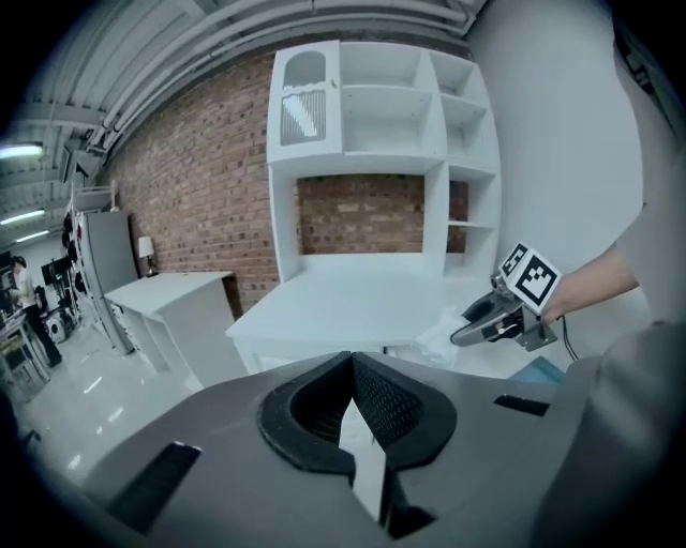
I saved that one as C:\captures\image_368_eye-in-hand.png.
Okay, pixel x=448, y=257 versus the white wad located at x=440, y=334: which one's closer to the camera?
The white wad located at x=440, y=334.
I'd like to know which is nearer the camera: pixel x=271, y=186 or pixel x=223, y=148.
Pixel x=271, y=186.
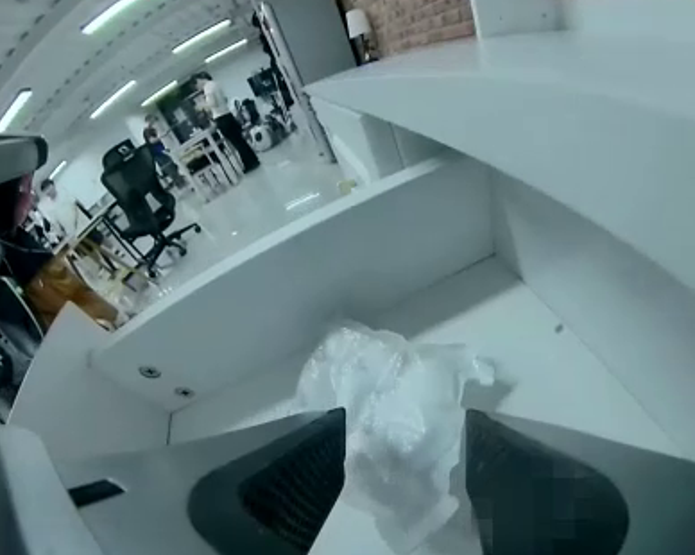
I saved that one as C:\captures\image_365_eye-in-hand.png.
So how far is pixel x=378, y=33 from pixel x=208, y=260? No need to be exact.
194 cm.
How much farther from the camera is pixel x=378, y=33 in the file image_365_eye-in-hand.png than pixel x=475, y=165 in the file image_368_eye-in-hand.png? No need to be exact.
90 cm.
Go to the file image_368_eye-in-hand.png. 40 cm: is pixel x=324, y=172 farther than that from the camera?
Yes.
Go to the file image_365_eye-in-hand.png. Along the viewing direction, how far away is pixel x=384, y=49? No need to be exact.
145 cm.
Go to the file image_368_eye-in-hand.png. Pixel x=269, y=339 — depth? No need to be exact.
35 cm.
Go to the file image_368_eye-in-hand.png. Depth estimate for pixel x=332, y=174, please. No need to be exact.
81 cm.
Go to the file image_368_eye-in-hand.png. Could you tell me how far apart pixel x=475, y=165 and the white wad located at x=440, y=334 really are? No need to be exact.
70 cm.
